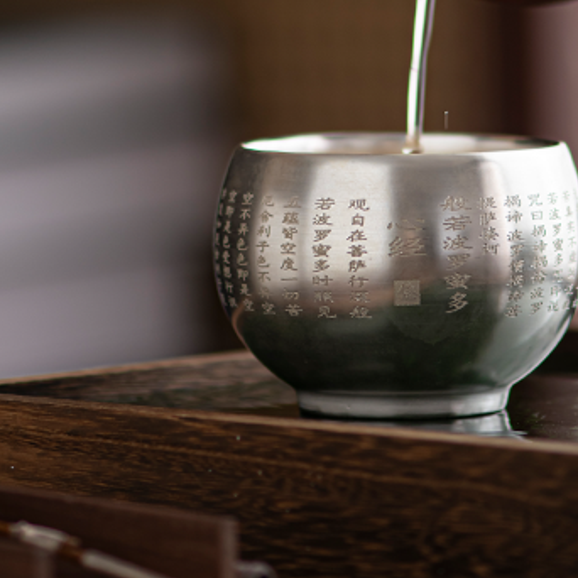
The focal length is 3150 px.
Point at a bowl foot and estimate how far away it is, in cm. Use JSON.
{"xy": [403, 404], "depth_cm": 70.8}
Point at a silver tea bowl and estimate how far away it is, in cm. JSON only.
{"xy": [401, 267], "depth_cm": 69.0}
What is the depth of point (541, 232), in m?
0.707
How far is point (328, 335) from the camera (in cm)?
69.9
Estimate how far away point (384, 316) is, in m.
0.693
